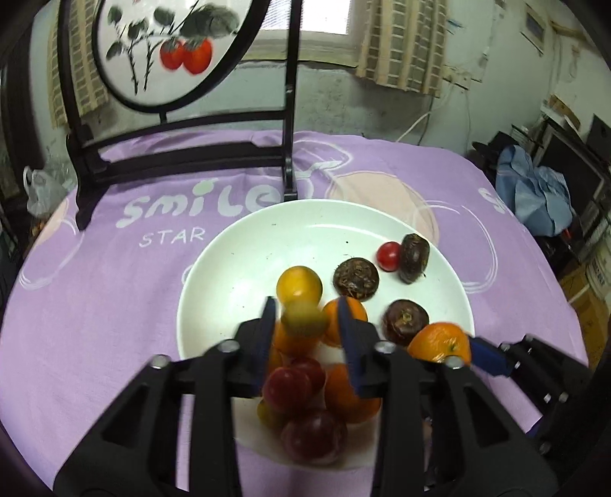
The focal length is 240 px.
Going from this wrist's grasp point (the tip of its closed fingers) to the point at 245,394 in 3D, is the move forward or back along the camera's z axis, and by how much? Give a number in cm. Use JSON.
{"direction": "back", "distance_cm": 6.6}

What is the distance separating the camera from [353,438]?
0.120 m

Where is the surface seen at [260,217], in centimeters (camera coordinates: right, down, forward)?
(-4.6, -2.6, 23.9)

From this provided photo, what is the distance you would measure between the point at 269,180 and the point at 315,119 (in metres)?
0.673

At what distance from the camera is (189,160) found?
11.34 inches

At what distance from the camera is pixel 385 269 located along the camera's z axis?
0.229 meters

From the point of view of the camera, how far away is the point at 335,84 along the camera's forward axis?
742 millimetres

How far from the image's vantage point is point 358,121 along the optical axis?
0.865 meters

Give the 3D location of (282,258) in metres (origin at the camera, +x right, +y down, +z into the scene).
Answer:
(-0.022, 0.016, 0.234)

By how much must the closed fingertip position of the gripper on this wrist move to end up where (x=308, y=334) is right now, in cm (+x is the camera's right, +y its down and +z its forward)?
(0.3, 2.6, 1.7)

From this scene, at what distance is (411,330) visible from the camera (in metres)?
0.167

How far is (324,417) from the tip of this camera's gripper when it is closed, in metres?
0.067

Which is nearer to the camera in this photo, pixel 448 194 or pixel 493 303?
pixel 493 303

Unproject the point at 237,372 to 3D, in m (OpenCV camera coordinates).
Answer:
(-0.023, 0.044, 0.068)

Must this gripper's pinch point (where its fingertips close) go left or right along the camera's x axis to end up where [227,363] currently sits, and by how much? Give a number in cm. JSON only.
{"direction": "left", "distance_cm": 2.6}

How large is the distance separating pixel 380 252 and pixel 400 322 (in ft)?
0.254

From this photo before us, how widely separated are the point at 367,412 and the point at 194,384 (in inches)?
4.29

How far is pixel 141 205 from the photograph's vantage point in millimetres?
274

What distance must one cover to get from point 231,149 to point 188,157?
0.214 ft

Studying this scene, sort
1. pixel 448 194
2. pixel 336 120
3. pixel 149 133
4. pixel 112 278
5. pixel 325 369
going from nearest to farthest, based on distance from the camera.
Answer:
pixel 325 369 < pixel 112 278 < pixel 149 133 < pixel 448 194 < pixel 336 120

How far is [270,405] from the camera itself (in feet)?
0.351

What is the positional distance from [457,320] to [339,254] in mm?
139

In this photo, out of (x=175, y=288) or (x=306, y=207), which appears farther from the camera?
(x=306, y=207)

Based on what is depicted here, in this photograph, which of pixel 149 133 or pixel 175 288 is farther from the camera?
pixel 149 133

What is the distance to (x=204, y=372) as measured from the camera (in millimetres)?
61

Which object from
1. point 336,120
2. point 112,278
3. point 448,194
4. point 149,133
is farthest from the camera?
point 336,120

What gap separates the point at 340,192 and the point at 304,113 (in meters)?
0.682
